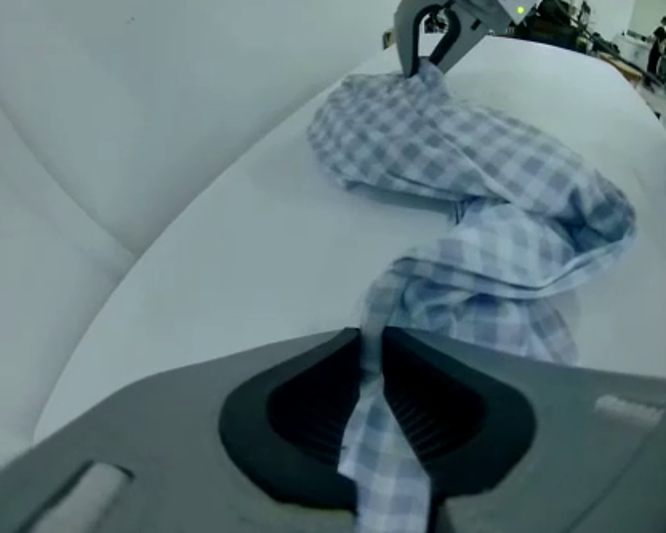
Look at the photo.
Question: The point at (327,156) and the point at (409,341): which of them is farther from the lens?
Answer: point at (327,156)

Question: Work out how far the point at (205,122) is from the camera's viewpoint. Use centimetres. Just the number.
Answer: 29.2

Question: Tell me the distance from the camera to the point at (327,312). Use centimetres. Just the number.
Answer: 16.7

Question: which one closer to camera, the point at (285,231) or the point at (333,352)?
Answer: point at (333,352)

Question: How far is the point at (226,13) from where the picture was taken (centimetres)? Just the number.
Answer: 22.7

